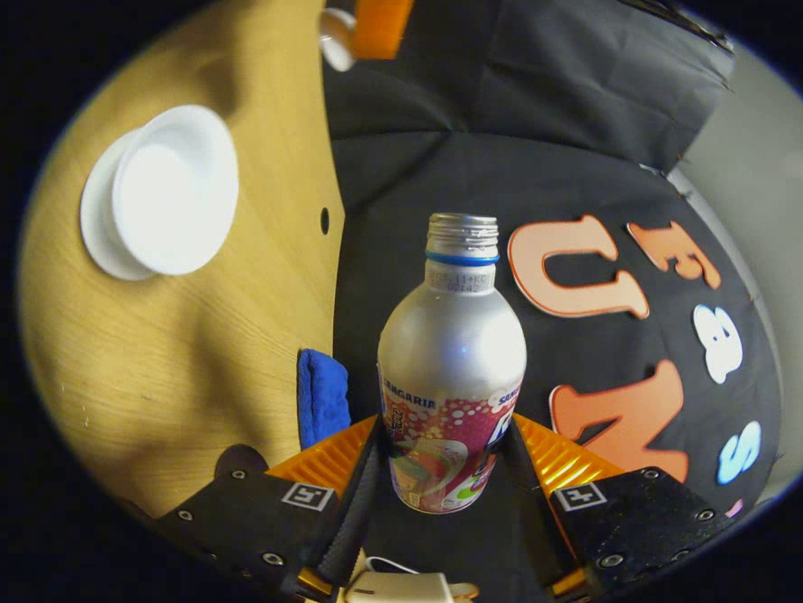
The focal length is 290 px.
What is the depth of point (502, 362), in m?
0.093
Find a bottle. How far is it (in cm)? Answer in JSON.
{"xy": [450, 352], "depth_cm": 8.9}
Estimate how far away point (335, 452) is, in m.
0.097
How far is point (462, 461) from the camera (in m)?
0.104
